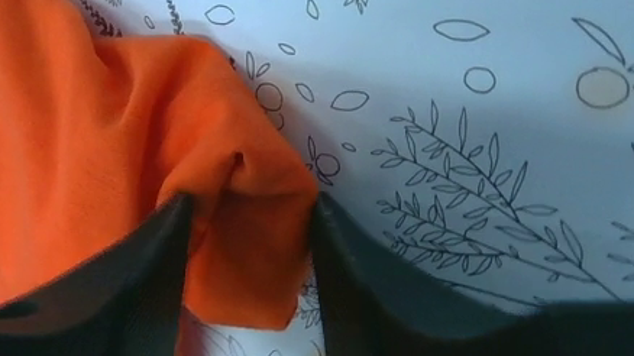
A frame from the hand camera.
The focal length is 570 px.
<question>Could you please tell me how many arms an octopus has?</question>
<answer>An octopus has eight arms.</answer>
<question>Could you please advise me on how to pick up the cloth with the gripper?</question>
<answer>Close the gripper gently on a raised fold of the fabric and lift slowly so that it doesn't slip or snag.</answer>
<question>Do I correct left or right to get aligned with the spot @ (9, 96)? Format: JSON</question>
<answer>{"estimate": "left"}</answer>
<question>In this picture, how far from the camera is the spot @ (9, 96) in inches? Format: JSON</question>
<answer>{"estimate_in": 6.8}</answer>
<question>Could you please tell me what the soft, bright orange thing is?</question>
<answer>It is a piece of orange fabric, lying in loose folds.</answer>
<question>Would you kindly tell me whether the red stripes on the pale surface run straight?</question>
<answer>It has dark leafy line drawings, not red stripes.</answer>
